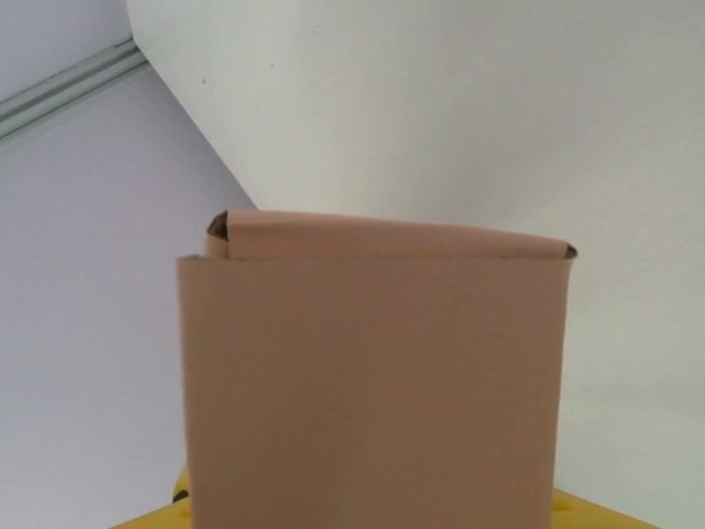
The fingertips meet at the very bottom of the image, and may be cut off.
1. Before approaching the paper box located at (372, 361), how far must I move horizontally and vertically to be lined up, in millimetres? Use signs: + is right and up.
-1, 43
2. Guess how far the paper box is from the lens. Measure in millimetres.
57
